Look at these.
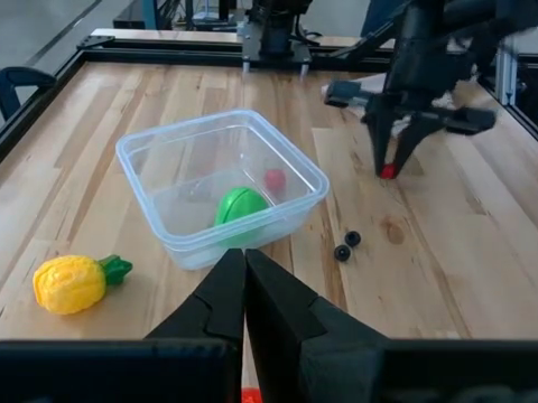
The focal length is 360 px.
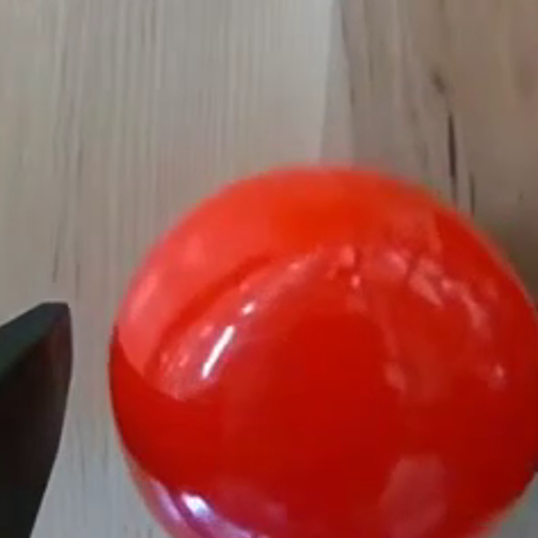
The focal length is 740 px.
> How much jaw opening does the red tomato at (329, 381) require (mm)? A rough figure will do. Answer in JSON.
{"estimate_mm": 51}
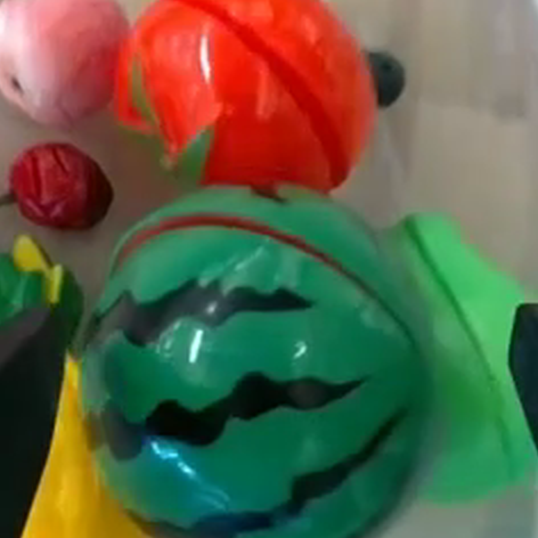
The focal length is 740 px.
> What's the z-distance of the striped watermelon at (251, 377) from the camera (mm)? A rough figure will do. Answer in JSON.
{"estimate_mm": 104}
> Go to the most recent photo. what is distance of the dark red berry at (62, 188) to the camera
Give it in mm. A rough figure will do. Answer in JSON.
{"estimate_mm": 167}
